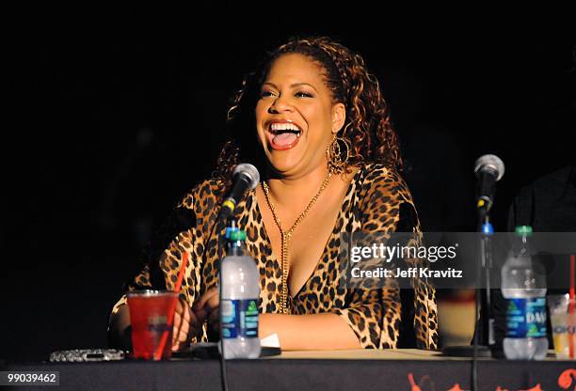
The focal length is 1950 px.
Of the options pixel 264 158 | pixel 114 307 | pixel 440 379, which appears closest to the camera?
pixel 440 379

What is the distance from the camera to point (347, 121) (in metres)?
6.50

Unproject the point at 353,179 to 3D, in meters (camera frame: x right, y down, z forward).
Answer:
(0.21, -0.05, 6.22)

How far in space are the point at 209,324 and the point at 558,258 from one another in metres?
1.30

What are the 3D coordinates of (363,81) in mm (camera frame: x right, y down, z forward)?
(254, -383, 6547)

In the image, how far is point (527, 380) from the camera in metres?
3.89

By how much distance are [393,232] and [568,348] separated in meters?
1.51

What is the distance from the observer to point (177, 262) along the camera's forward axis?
584 centimetres

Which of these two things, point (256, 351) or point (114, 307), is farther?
point (114, 307)

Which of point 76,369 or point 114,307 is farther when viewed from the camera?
point 114,307

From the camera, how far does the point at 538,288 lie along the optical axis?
479 centimetres

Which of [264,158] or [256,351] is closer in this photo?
[256,351]

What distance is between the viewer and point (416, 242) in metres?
5.65

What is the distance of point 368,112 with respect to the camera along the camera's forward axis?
6.59m

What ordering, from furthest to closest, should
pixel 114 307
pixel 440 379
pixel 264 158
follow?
pixel 264 158 > pixel 114 307 > pixel 440 379

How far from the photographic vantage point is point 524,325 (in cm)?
403

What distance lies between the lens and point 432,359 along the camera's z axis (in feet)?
13.1

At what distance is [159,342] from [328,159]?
2.20 meters

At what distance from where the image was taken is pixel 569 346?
4195 millimetres

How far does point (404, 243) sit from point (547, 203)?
60 centimetres

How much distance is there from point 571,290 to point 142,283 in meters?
1.88

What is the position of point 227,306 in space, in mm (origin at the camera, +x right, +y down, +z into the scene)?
(-129, 237, 4152)

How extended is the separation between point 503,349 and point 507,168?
15.4 feet
